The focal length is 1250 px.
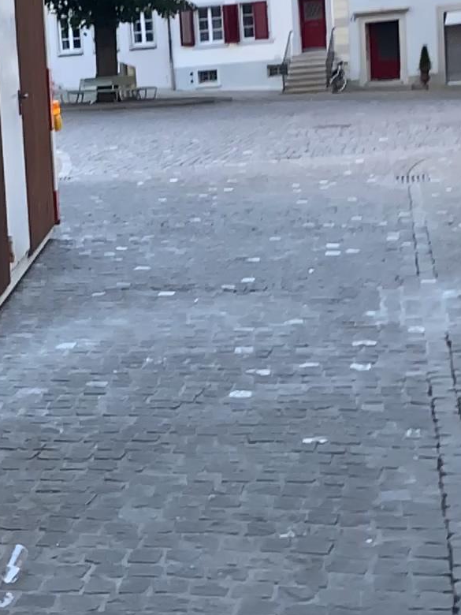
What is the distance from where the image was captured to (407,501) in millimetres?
3790

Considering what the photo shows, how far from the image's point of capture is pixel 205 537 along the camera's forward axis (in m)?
3.54

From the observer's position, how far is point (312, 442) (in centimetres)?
427

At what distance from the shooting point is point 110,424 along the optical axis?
4501mm

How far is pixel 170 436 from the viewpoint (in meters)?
4.37

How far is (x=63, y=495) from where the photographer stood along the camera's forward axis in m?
3.88
